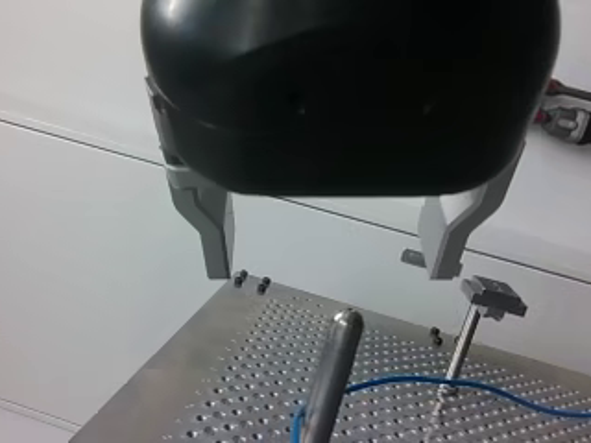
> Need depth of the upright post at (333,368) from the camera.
19.3 centimetres
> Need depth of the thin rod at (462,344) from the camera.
51.9 centimetres
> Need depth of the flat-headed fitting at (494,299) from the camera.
46.1 centimetres
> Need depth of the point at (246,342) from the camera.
51.3 centimetres
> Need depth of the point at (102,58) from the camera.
138.6 centimetres
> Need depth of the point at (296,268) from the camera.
116.3 centimetres
